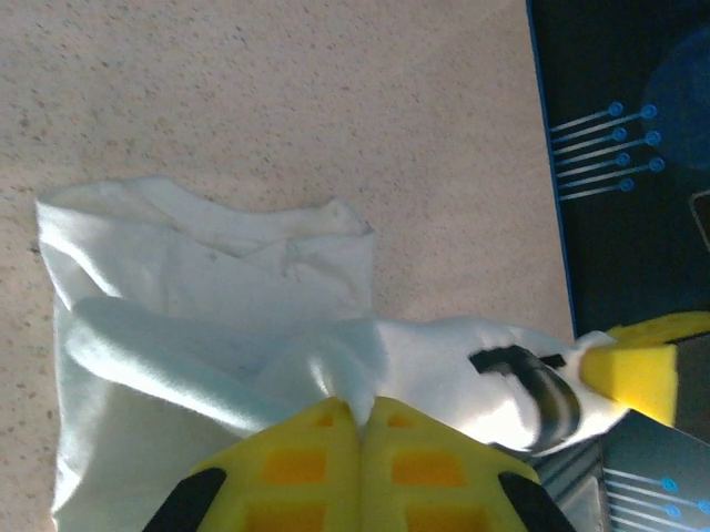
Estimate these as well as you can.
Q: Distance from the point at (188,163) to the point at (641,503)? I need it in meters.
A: Around 0.743m.
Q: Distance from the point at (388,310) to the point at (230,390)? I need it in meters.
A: Around 0.278m.
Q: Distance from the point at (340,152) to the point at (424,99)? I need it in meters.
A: Around 0.149m.
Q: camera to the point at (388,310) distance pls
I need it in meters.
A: Around 0.408m.
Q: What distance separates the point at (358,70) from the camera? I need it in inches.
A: Around 16.4in.
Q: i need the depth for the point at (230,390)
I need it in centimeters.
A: Around 14.0cm.
